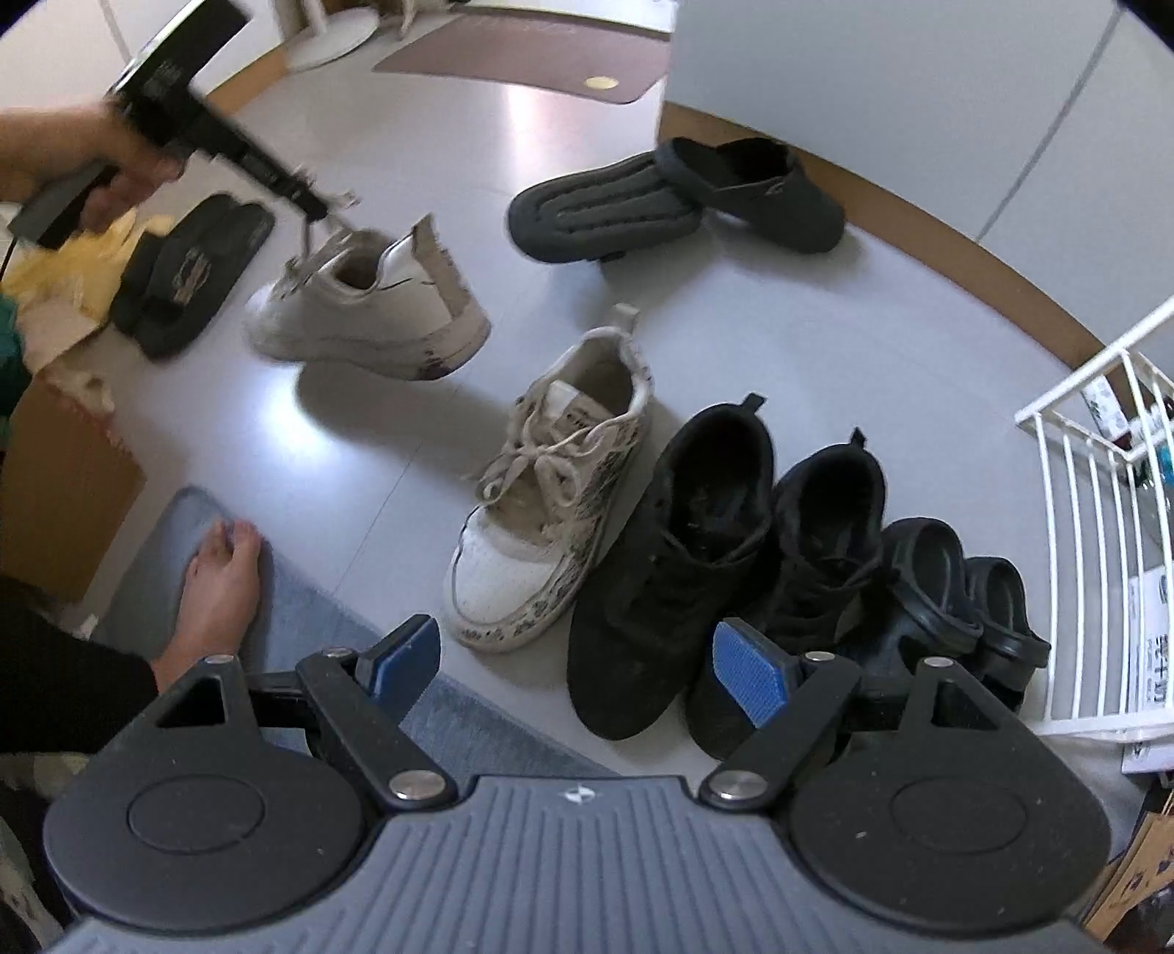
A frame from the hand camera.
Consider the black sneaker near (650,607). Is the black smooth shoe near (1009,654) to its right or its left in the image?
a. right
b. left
a.
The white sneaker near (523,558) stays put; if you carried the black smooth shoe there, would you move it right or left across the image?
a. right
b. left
b.
